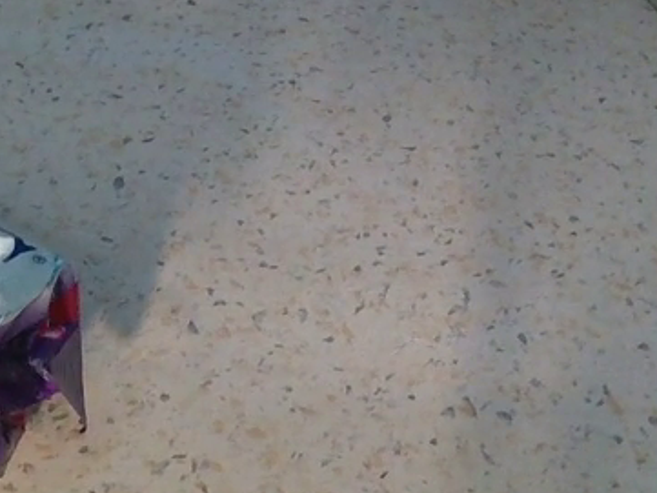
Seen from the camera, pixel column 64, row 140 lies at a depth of 8.9 in.
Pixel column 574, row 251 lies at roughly 8.7 in from the camera.
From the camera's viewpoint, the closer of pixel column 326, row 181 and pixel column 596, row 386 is pixel column 596, row 386.
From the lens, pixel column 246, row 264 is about 7.9 in away.
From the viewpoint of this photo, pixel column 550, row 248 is 8.7 in away.
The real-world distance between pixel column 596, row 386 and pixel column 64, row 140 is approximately 6.9 in.
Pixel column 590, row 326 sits 8.0 in from the camera.
